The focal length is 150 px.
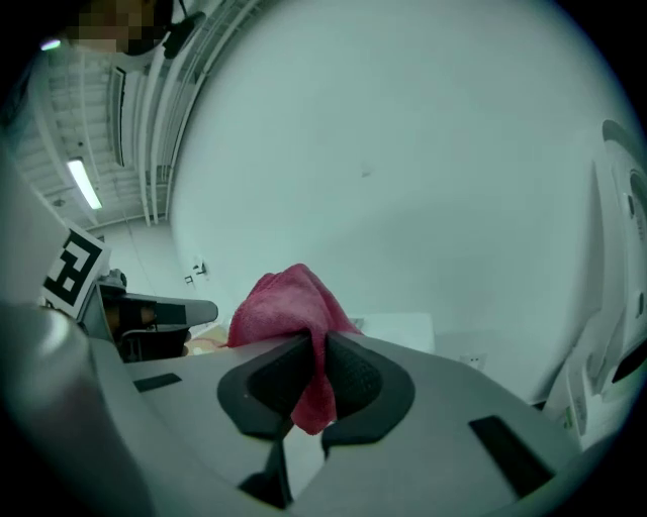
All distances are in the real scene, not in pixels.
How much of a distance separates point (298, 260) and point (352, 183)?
1.072ft

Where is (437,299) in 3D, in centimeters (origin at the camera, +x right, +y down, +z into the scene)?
(30.1, 11.5, 33.6)

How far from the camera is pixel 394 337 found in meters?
0.248

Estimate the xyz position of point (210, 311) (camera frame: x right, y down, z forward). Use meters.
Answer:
(-0.136, 0.069, 0.156)

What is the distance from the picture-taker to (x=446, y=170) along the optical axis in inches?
10.25

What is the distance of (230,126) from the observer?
62.3cm

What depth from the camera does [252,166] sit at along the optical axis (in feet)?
1.944

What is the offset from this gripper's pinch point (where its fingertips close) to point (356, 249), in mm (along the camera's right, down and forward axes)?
(105, -69, 327)

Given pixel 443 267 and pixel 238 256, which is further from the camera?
pixel 238 256

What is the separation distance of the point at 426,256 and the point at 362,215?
19.6 centimetres

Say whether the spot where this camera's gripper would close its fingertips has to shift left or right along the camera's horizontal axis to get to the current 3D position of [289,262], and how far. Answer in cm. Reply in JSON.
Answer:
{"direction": "left", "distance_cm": 12.3}

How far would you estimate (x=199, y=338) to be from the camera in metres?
0.626

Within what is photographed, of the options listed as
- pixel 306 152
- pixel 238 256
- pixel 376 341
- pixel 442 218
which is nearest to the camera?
pixel 376 341

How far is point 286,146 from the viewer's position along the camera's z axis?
47.4 centimetres

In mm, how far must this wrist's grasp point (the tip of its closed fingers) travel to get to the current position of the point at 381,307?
387

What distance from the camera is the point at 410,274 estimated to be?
363 mm

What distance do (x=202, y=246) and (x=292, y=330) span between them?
1.497 metres

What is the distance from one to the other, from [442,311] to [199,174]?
1.641 meters

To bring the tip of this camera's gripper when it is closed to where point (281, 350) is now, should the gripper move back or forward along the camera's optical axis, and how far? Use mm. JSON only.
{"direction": "back", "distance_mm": 32}

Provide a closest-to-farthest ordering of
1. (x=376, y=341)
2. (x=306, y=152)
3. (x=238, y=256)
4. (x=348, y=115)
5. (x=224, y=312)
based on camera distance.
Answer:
(x=376, y=341), (x=348, y=115), (x=306, y=152), (x=238, y=256), (x=224, y=312)

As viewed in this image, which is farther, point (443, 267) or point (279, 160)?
point (279, 160)

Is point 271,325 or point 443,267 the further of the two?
point 443,267

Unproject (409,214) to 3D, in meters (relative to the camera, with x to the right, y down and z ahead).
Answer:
(0.212, -0.099, 0.333)

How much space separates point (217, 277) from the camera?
110.1 cm

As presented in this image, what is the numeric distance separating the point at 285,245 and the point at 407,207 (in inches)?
17.37

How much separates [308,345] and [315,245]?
42.6 cm

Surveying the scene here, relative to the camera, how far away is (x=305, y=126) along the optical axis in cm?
41.4
